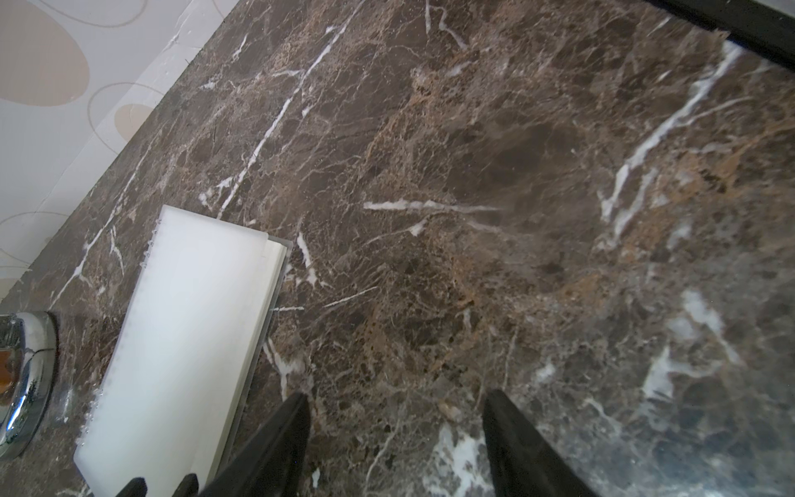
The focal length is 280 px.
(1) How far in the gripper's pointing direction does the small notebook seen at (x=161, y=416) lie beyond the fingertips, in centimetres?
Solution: 7.3 centimetres.
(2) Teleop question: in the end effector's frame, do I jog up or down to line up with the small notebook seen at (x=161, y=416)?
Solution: Down.
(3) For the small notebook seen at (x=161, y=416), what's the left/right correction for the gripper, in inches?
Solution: 7.2 inches left.
